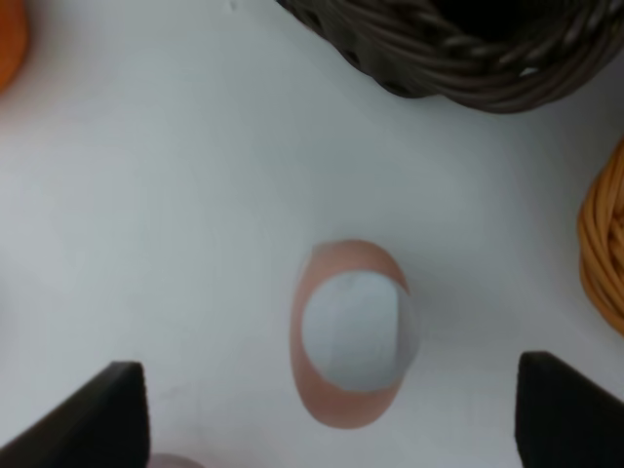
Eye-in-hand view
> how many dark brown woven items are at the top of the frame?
just one
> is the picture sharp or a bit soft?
It's a bit soft, with the dark shapes in the bottom corners especially blurry.
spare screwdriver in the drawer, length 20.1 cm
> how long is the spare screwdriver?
20.1 cm
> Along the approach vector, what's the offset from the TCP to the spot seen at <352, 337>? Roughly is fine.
3 cm
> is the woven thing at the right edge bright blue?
No, it's an orange-tan colour.
